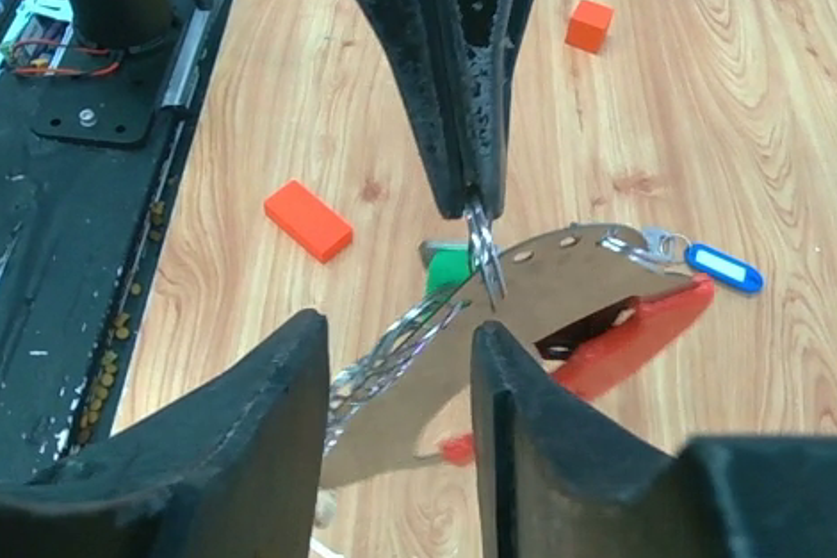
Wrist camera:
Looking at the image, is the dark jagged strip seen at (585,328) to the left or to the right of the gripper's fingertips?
Right.

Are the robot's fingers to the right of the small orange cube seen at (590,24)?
No.

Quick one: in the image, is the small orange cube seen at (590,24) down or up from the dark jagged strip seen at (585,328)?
Up.

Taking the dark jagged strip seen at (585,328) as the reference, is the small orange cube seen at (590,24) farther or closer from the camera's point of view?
Farther.

